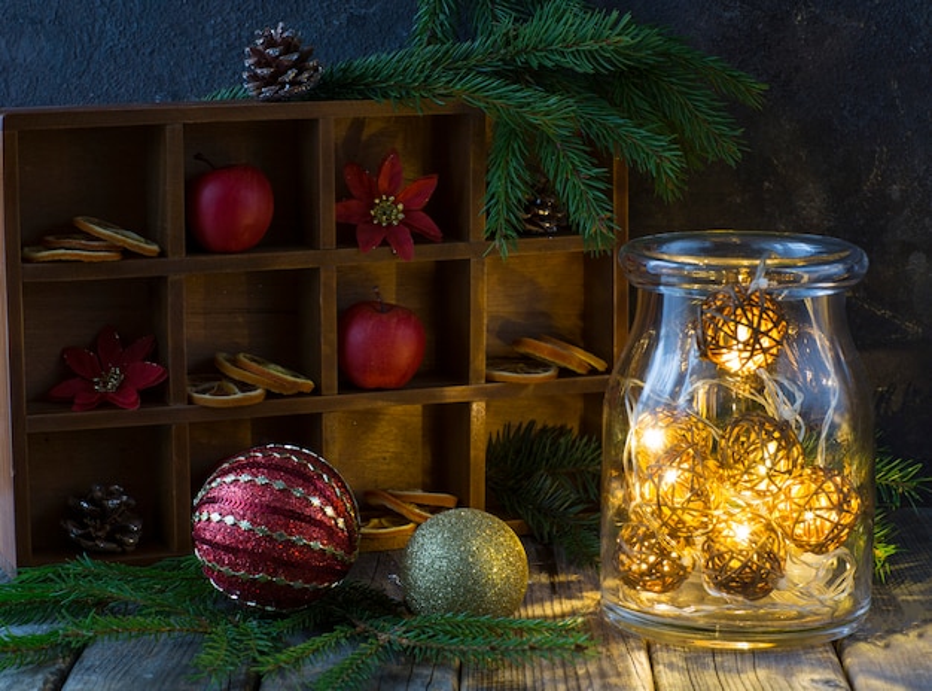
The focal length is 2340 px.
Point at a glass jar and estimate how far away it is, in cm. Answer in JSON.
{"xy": [739, 446], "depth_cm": 114.3}
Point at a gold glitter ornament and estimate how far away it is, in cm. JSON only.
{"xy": [465, 566], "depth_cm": 115.1}
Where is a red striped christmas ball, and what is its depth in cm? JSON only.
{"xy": [276, 527], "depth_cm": 114.8}
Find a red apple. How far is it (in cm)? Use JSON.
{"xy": [230, 207], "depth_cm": 124.6}
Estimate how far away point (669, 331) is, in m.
1.167
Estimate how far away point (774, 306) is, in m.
1.142
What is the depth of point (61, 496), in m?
1.285
